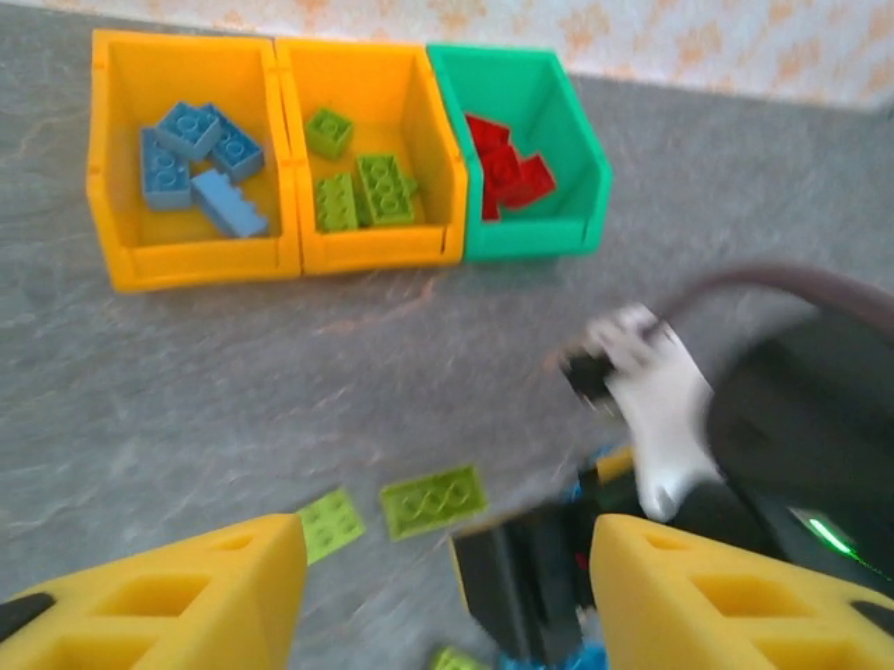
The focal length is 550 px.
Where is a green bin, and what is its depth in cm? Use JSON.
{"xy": [534, 240], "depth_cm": 43.7}
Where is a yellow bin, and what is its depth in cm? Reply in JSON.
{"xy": [377, 251], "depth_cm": 40.0}
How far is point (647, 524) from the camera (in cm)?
8.5
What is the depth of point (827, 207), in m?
0.60
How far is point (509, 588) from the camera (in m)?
0.21
